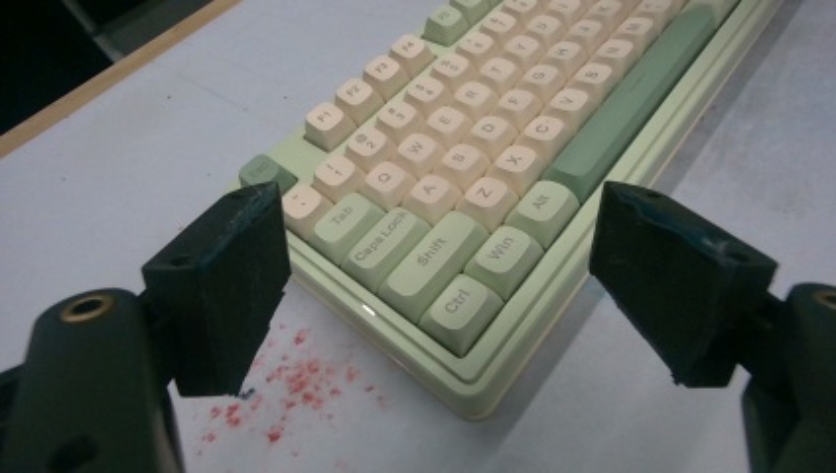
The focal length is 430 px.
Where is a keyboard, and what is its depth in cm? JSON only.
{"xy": [539, 99], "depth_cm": 17.9}
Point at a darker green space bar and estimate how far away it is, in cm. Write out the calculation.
Position in the image: (582, 164)
Edges: (618, 87), (651, 113)
Span in the image = √((651 − 618)² + (113 − 87)²) = 42 px
Physical span ≈ 1.6 cm
Depth = focal length × physical span / span in the image = 430 × 1.6 / 42 = 16.4 cm
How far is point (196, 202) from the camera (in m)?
0.236
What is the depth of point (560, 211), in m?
0.145
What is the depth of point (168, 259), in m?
0.071
